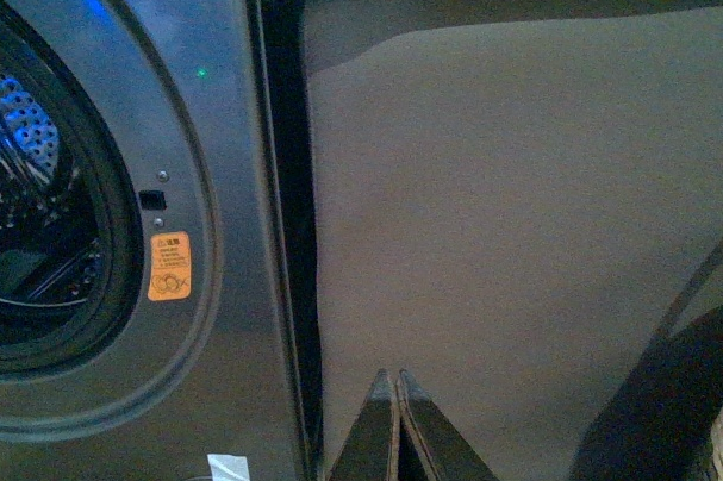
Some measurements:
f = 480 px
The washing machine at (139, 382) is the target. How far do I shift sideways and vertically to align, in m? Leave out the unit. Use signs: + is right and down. (-0.188, 0.222)
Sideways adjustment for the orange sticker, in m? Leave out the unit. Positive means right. -0.133
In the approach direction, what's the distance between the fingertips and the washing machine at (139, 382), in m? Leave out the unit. 0.237
